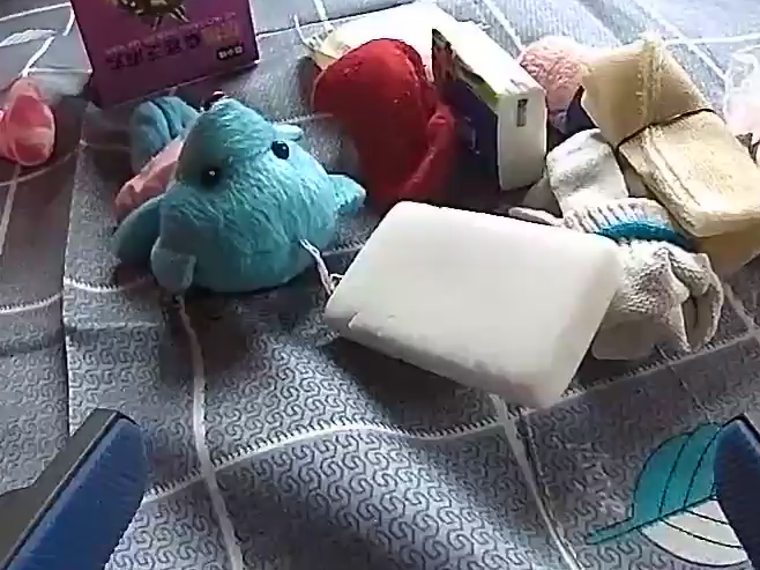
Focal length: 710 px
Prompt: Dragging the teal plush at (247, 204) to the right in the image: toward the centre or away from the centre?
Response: toward the centre

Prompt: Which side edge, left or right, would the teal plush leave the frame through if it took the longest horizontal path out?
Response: right

